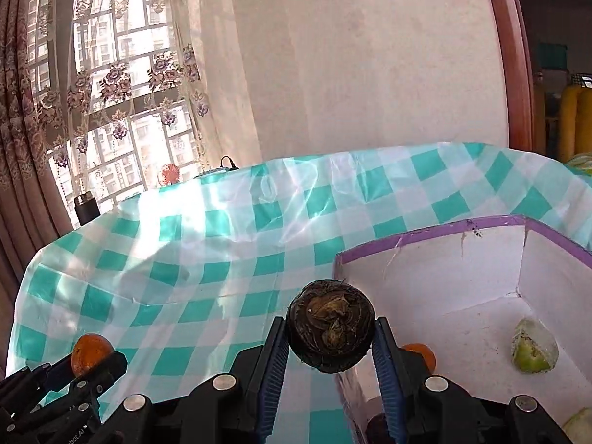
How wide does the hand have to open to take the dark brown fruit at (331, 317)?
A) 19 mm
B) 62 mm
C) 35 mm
C

